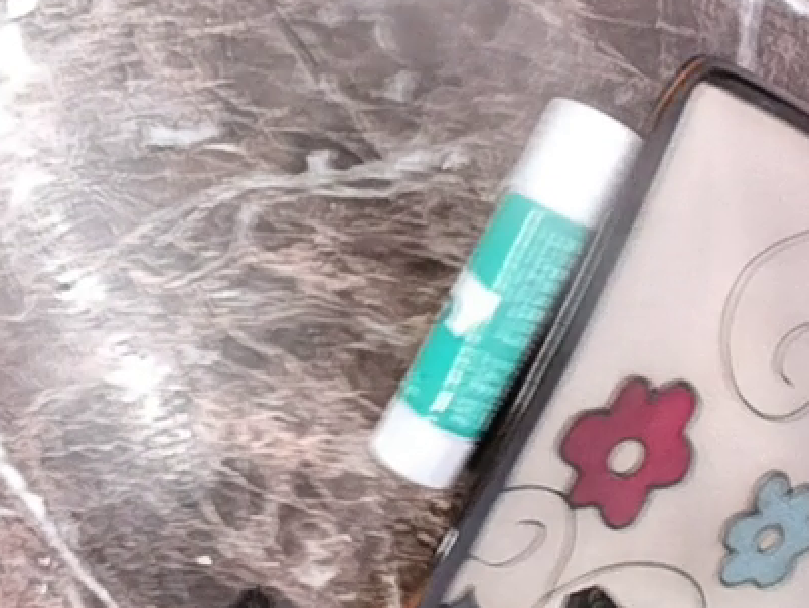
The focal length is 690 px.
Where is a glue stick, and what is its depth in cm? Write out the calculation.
Location: (576, 160)
Opposite edges: (407, 479), (600, 114)
Size in pixels = √((600 − 407)² + (479 − 114)²) = 413 px
Physical size ≈ 8.2 cm
Distance = focal length × physical size ÷ size in pixels = 690 × 8.2 ÷ 413 = 13.7 cm
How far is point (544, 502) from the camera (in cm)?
14.4
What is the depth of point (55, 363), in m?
0.143
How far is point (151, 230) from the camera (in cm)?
13.9
